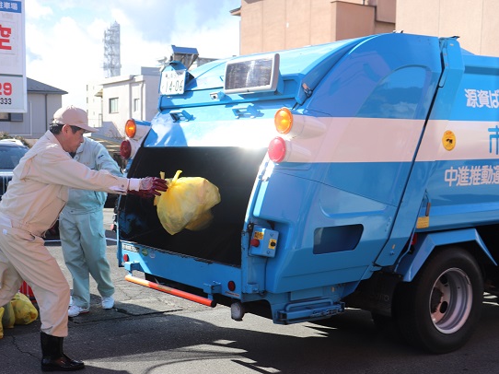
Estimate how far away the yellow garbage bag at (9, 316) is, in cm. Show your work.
Edges: (8, 302), (9, 328)
Actual size ≈ 22.4 cm
Size in pixels = √((9 − 8)² + (328 − 302)²) = 26 px
Focal length ≈ 680 px
Distance = focal length × actual size / size in pixels = 680 × 22.4 / 26 = 585.8 cm
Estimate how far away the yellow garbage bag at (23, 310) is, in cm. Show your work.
Edges: (18, 292), (18, 325)
Actual size ≈ 29.5 cm
Size in pixels = 325 − 292 = 33 px
Distance = focal length × actual size / size in pixels = 680 × 29.5 / 33 = 607.9 cm
